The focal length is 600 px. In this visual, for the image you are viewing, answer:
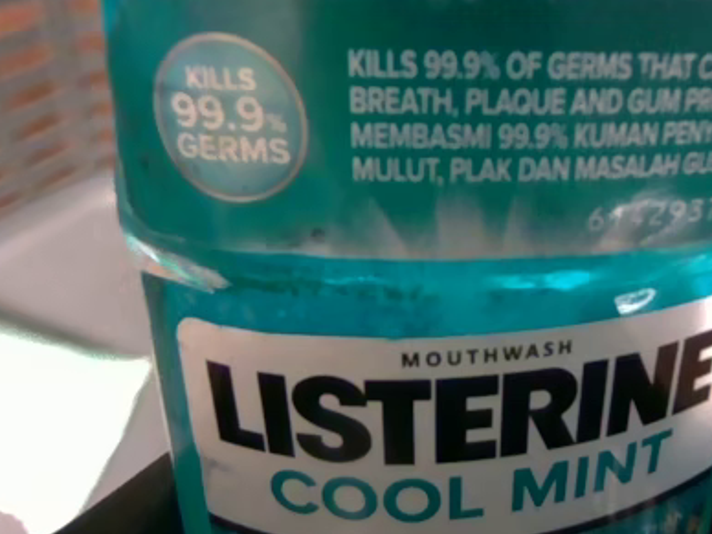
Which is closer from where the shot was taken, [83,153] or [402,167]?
[402,167]

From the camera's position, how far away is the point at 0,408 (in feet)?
1.049

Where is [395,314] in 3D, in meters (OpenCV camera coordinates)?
(0.004, 0.004, 0.055)

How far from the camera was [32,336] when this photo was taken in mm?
335

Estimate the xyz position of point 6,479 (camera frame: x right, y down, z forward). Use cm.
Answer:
(-16.3, 10.0, 31.1)

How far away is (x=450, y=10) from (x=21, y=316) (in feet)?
1.127

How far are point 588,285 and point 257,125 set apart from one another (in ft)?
0.108

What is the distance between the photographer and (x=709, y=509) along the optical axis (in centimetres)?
6.6

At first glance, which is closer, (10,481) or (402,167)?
(402,167)

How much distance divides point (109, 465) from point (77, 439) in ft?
0.066

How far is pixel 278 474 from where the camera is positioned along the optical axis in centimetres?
6.2

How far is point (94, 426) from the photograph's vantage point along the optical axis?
0.328 metres

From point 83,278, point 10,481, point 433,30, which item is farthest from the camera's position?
point 83,278

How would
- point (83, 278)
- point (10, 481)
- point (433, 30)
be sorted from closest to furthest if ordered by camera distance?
point (433, 30), point (10, 481), point (83, 278)

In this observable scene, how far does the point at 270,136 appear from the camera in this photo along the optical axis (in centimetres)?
5.2

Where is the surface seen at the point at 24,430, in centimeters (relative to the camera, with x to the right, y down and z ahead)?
(-16.0, 8.0, 32.0)

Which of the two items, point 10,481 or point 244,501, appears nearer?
point 244,501

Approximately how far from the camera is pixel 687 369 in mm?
58

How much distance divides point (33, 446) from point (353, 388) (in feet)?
1.026

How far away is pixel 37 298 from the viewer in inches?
13.43

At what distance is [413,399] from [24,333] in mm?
328

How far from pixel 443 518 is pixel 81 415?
30.9 centimetres

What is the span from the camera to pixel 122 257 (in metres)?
0.360
